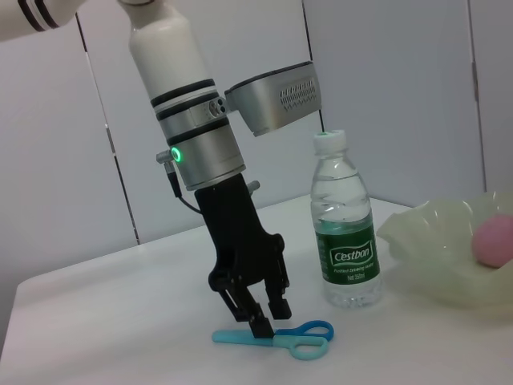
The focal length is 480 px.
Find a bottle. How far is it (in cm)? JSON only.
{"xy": [341, 202], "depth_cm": 47.0}
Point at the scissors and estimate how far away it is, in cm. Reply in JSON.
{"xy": [289, 338], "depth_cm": 45.3}
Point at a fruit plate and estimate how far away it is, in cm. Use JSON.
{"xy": [428, 237], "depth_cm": 57.6}
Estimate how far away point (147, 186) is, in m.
0.870
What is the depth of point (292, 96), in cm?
39.7
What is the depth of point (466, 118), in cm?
62.5
